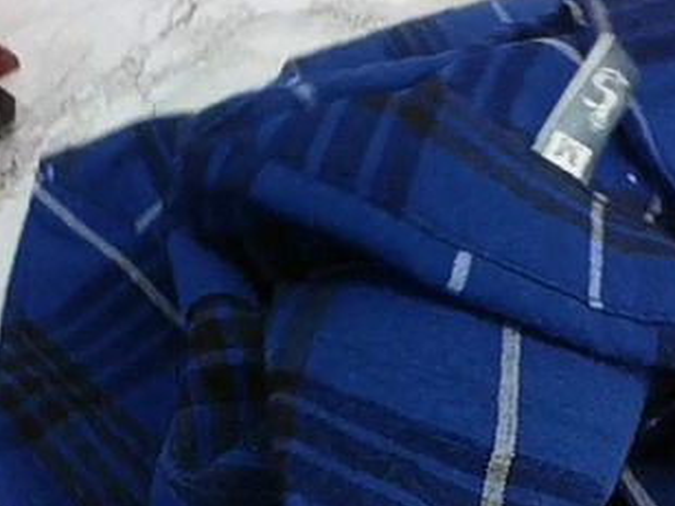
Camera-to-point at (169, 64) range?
Estimated at 319 mm.
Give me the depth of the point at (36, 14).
Roughly 322 mm.
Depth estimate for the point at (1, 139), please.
The camera is 281 mm from the point at (1, 139).
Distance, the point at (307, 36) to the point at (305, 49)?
About 10 mm.
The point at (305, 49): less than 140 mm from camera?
no
